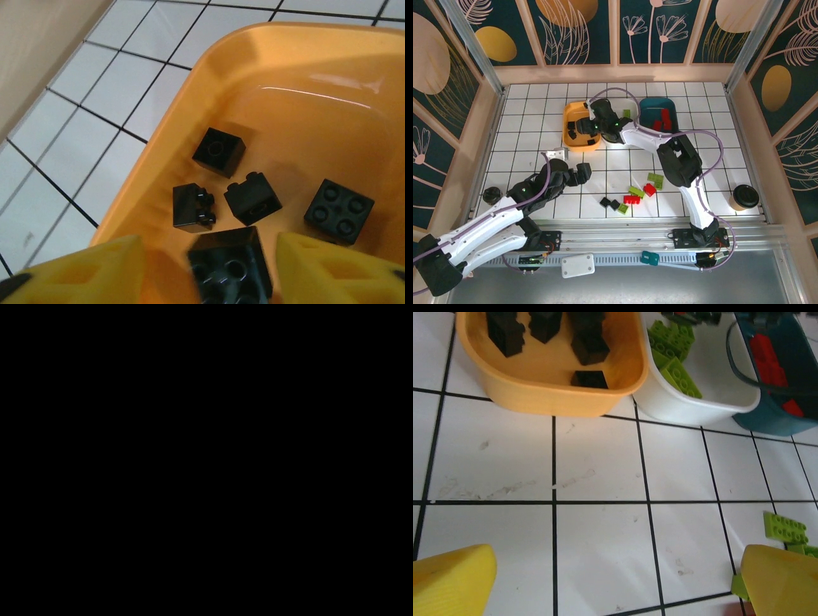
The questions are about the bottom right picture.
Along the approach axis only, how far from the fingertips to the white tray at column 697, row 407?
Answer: Approx. 0.20m.
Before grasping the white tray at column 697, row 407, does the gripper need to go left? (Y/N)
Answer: N
